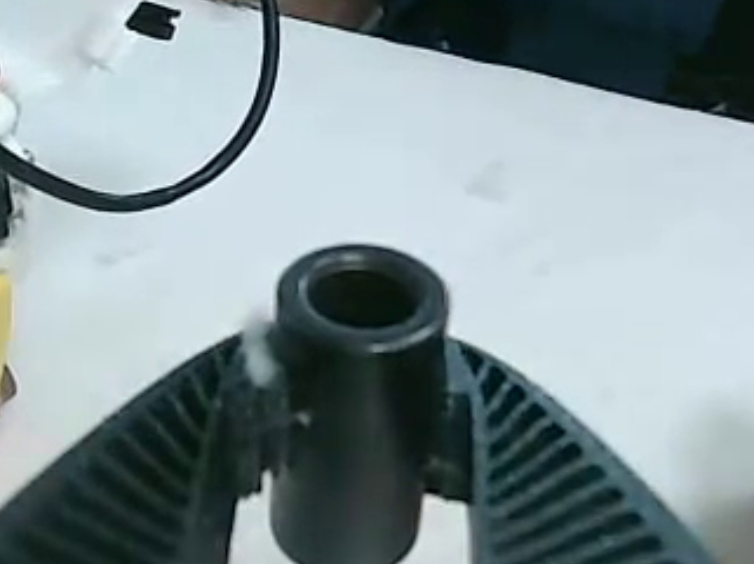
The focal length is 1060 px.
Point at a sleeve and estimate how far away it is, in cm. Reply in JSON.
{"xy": [358, 403], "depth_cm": 11.7}
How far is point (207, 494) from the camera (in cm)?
10.4
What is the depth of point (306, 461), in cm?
12.4
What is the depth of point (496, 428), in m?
0.114
